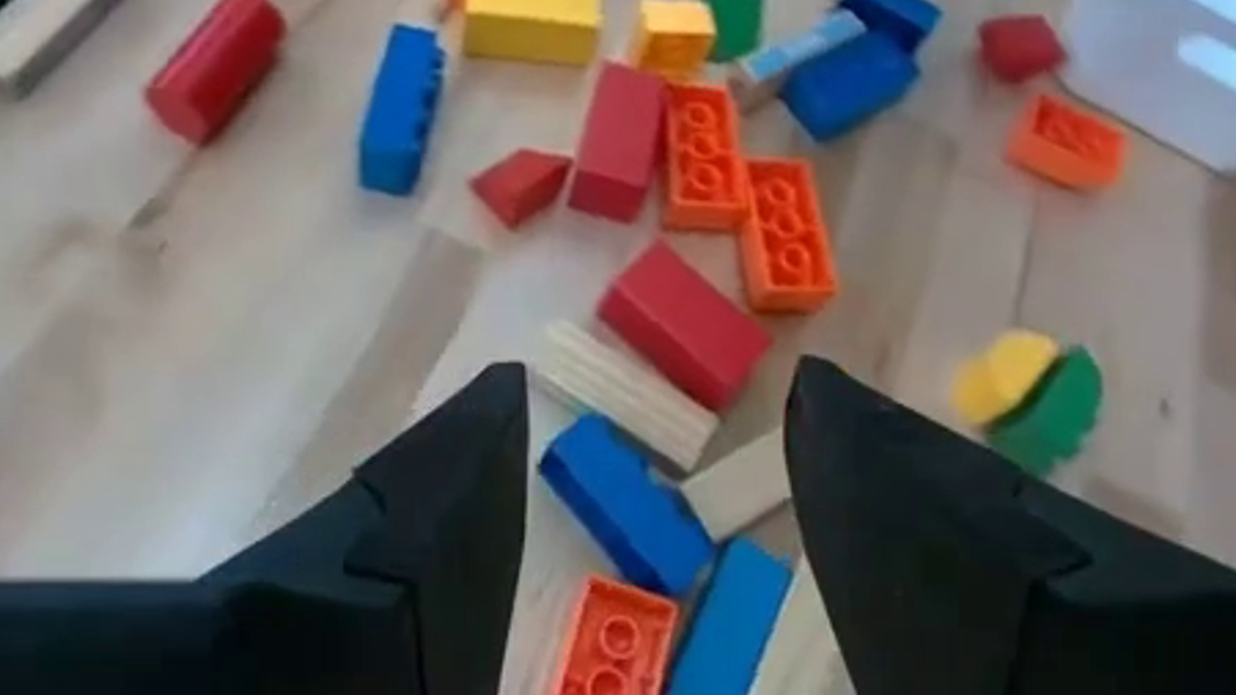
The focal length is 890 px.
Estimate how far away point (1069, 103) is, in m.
0.483
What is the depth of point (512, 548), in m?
0.092
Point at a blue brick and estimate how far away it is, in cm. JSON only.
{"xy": [619, 506], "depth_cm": 30.0}
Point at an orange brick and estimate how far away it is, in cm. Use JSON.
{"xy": [605, 657], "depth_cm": 29.0}
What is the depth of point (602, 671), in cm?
28.5
